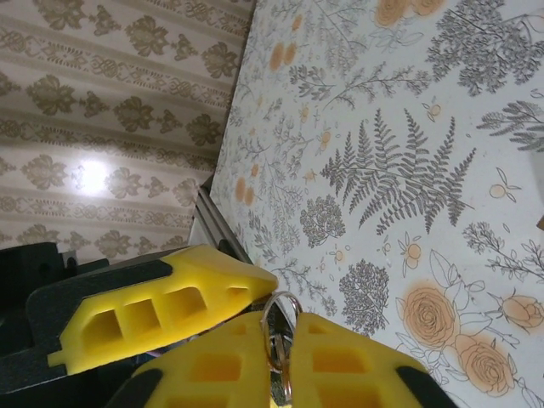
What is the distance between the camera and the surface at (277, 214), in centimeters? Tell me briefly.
Looking through the camera, the surface at (277, 214) is about 41.2 centimeters away.
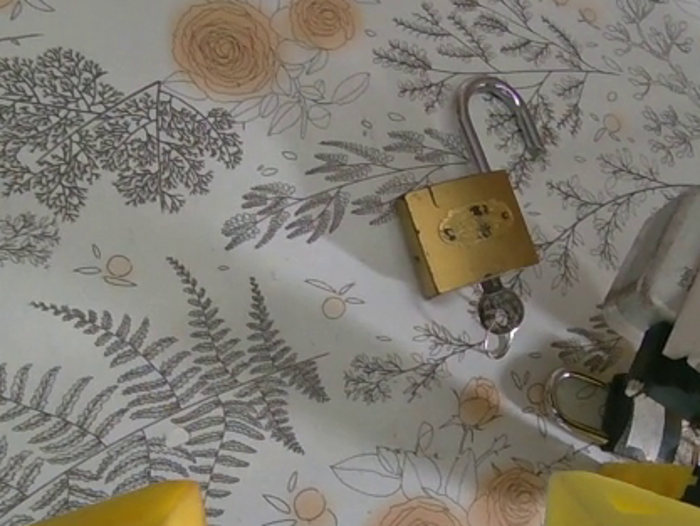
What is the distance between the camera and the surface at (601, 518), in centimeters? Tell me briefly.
Looking through the camera, the surface at (601, 518) is about 7.4 centimeters away.
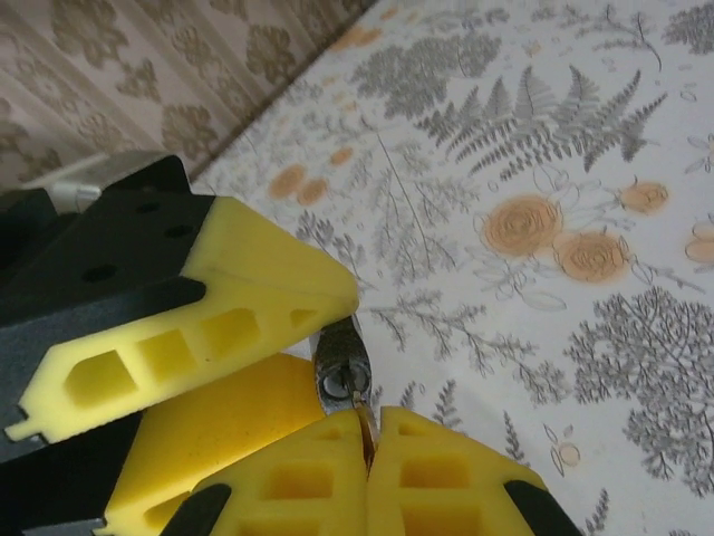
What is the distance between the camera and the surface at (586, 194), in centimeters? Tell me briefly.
Looking through the camera, the surface at (586, 194) is about 22.3 centimeters away.
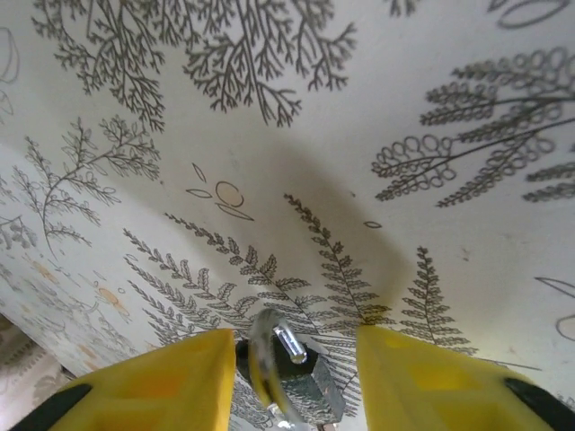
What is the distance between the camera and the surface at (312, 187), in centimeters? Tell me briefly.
Looking through the camera, the surface at (312, 187) is about 6.9 centimeters away.
